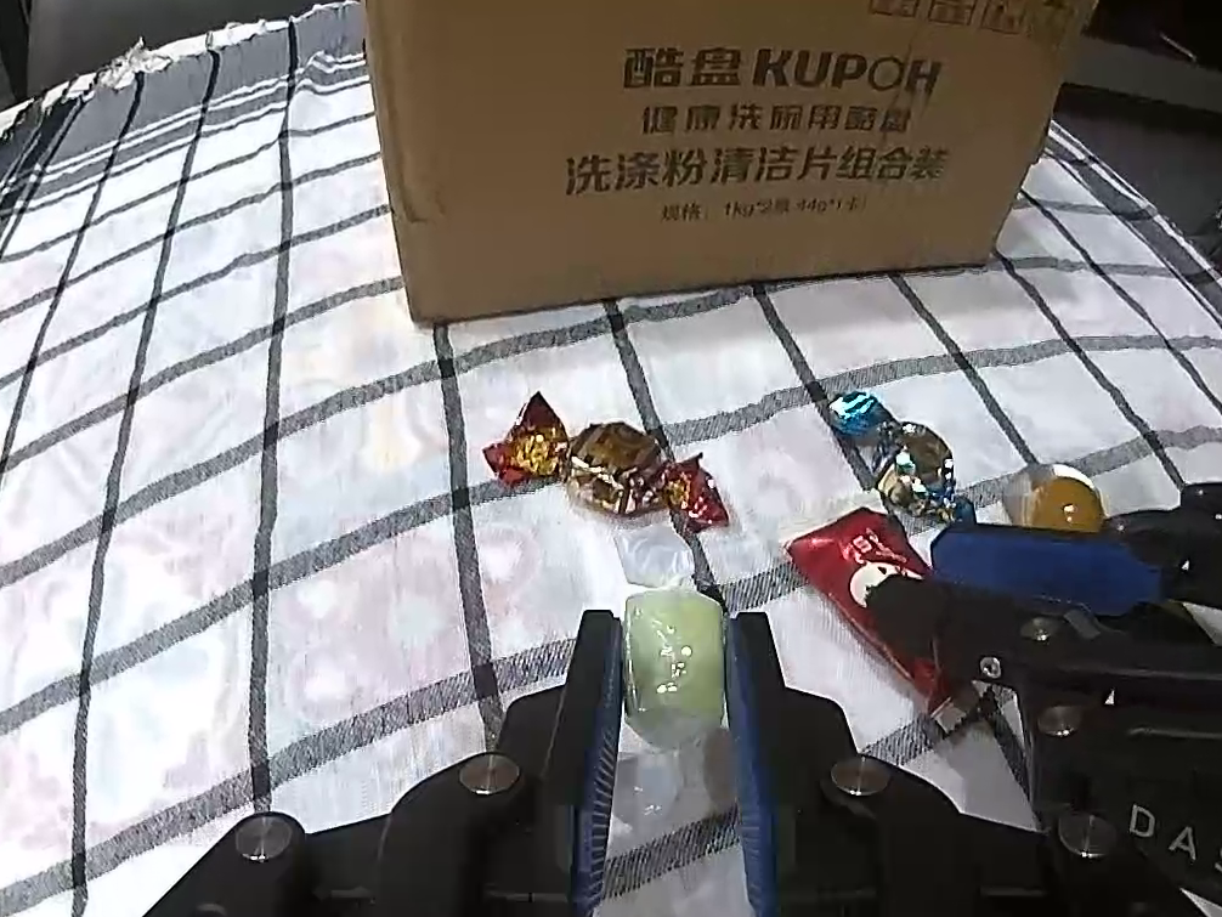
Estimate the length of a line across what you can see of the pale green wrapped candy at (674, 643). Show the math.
True span ≈ 2.8 cm
Edges: (674, 587), (674, 748)
Span in pixels = 748 − 587 = 161 px
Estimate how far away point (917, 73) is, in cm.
20.5
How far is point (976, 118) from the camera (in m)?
0.23
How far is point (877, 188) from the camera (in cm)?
24.2
